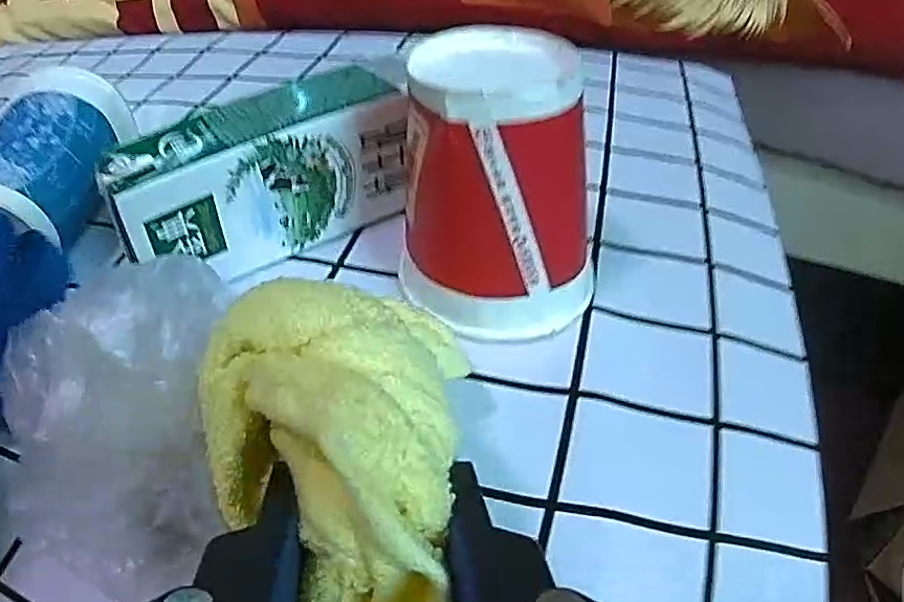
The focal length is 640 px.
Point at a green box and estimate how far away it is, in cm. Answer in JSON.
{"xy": [257, 193], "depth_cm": 21.8}
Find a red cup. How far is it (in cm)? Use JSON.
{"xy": [498, 193], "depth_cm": 17.1}
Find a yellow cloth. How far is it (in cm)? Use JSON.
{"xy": [330, 413], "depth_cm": 9.9}
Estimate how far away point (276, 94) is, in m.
0.229
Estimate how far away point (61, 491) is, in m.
0.149
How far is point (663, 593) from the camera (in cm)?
13.6
